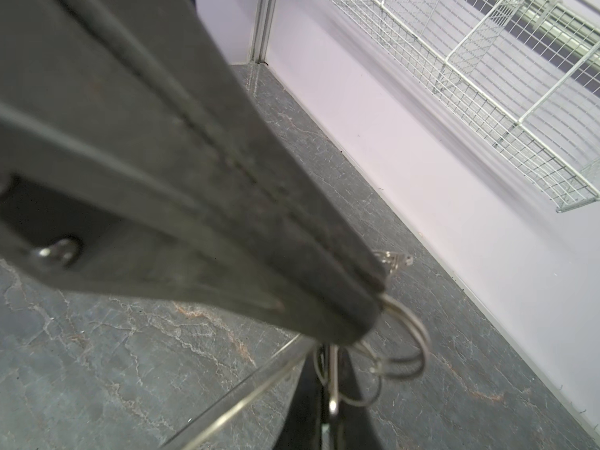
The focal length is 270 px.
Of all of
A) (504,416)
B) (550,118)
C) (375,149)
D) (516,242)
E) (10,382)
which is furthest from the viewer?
(375,149)

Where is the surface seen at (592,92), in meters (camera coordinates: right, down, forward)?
(0.385, -0.163, 0.308)

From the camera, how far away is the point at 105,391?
306mm

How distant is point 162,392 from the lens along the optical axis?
1.040 feet

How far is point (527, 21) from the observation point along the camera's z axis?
326mm

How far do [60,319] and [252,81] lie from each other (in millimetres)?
599

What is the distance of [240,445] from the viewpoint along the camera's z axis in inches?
12.20

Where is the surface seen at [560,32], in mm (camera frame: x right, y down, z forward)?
(336, -232, 302)

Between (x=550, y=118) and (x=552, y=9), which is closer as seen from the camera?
(x=552, y=9)

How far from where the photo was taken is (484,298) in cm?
52.5

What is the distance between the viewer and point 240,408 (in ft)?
1.05

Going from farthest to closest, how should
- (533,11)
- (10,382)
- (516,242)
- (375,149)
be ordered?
(375,149) → (516,242) → (533,11) → (10,382)

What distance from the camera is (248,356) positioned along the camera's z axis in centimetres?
35.8

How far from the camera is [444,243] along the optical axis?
0.56m

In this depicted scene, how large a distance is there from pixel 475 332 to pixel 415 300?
0.426ft

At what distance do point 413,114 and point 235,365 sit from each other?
516mm

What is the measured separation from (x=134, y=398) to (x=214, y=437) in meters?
0.09

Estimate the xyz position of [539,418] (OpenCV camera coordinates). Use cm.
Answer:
(40.4, 30.6, 42.5)

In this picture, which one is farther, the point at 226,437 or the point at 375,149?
the point at 375,149

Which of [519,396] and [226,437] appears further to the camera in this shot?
[519,396]

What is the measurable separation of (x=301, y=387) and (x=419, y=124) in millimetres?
555

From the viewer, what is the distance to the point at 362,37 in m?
0.55

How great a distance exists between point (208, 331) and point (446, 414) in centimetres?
35.9
